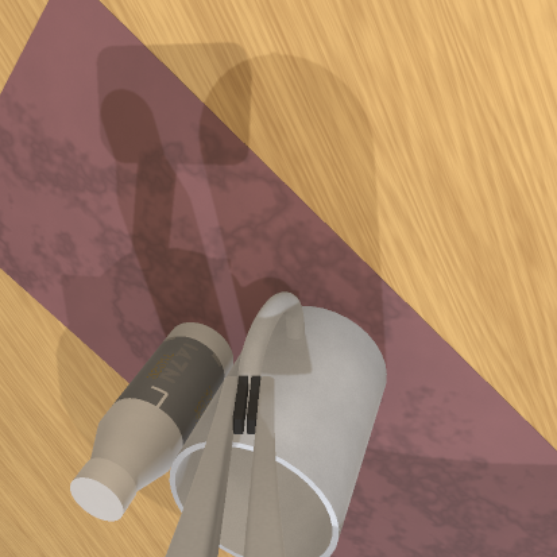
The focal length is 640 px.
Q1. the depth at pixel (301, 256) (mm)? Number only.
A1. 348

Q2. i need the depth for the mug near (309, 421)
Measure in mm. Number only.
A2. 294

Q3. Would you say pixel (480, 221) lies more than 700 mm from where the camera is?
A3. No.

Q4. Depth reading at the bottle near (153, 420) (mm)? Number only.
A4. 333

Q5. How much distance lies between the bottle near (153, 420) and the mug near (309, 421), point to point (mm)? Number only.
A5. 89

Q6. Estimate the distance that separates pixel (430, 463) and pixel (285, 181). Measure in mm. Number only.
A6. 196

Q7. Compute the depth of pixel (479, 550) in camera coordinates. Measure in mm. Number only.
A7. 420

